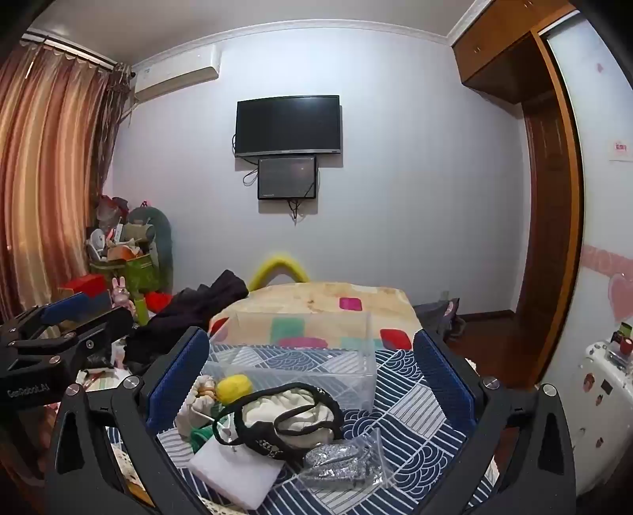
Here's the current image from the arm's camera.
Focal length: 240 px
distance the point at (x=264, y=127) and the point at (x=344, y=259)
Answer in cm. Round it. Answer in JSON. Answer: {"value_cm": 108}
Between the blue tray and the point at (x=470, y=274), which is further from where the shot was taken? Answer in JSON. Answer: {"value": null}
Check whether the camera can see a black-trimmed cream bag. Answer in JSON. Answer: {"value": true}
